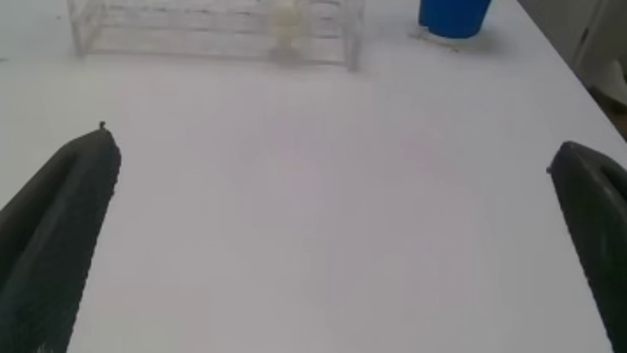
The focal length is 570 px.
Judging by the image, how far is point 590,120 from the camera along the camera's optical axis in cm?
46.1

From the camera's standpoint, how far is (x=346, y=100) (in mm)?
451

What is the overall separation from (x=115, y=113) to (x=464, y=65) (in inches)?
11.88

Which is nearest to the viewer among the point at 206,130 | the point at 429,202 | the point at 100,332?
the point at 100,332

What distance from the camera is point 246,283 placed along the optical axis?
0.307 metres

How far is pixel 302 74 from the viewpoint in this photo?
1.563 ft

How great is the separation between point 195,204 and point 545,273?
21.0 centimetres

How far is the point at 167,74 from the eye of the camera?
18.06 inches

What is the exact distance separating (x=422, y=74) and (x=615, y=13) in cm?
141.3

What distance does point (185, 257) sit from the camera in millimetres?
317

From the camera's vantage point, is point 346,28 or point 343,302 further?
point 346,28

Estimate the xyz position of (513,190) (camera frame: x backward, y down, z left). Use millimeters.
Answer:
(-386, 9, -133)

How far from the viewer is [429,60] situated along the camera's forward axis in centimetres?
51.4

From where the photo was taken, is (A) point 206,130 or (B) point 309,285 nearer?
(B) point 309,285

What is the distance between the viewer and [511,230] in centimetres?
35.6

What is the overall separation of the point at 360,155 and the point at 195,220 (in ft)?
0.418

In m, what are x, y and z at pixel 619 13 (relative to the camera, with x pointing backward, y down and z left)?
(-1.645, -0.462, -0.863)

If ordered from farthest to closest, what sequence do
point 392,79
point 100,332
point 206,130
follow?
1. point 392,79
2. point 206,130
3. point 100,332

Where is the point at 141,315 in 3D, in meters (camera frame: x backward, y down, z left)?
(-0.285, 0.070, 0.087)

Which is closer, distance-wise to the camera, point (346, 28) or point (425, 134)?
point (425, 134)

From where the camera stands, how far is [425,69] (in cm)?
50.2

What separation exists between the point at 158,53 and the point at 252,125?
130 millimetres

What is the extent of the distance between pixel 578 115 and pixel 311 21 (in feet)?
0.758
